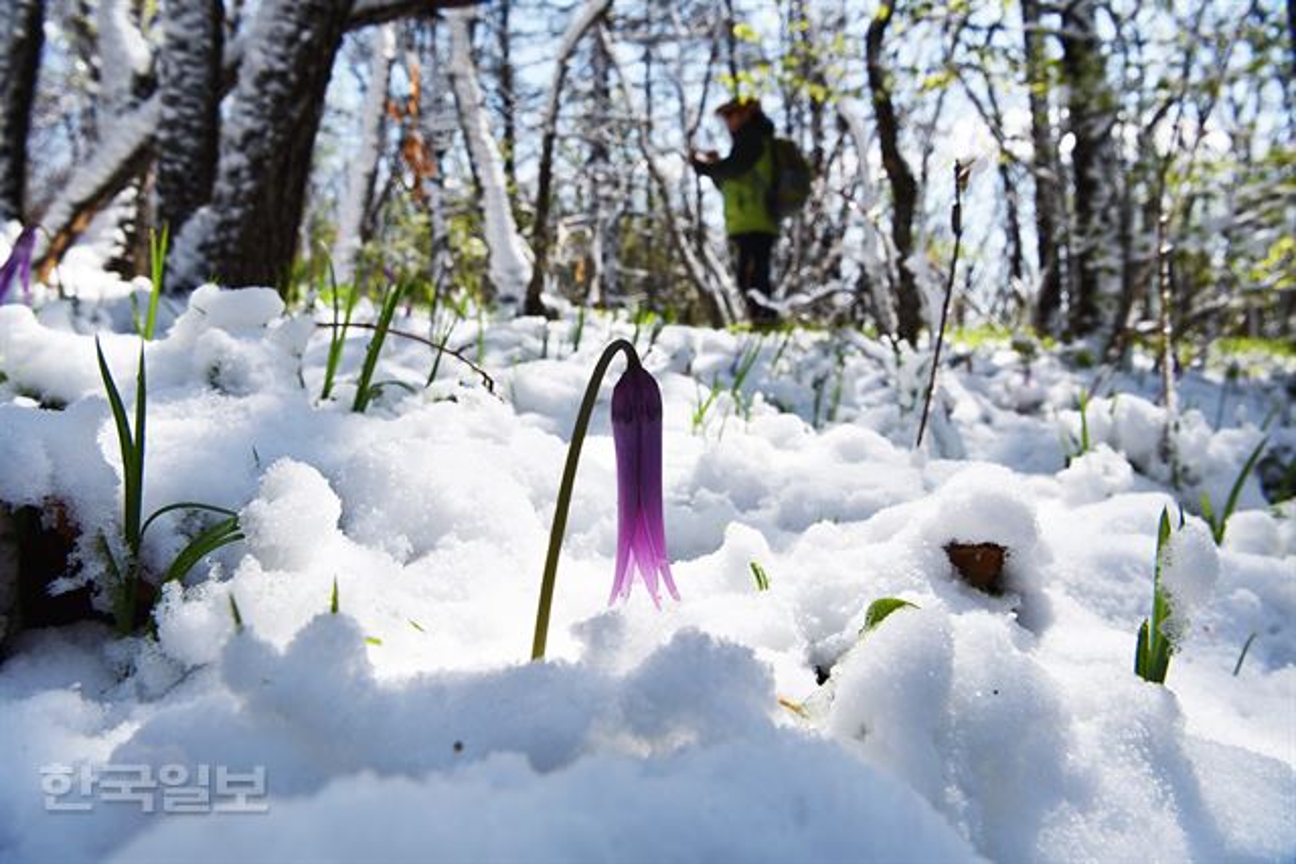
Q: The green shoot at pixel (130,490): how wide in centimetres? Digits only.
A: 0.6
